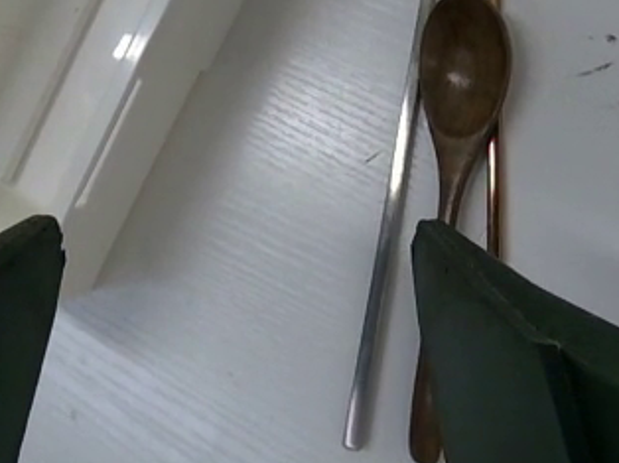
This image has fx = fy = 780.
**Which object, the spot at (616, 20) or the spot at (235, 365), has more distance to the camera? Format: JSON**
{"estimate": "spot at (235, 365)"}

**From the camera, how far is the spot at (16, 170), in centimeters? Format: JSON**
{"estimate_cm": 31.1}

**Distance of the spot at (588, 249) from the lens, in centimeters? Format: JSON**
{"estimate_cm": 26.3}

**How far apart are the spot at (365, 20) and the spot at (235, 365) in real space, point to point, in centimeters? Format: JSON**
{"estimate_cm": 13.7}

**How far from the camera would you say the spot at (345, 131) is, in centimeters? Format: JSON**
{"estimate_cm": 28.3}

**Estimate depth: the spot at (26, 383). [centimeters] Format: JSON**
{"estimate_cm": 13.2}

